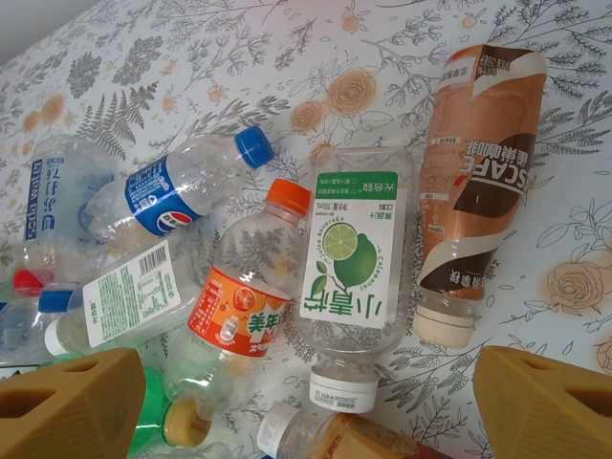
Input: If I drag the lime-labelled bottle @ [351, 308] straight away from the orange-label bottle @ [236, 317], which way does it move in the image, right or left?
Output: right
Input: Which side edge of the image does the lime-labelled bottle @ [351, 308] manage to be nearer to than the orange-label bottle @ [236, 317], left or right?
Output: right
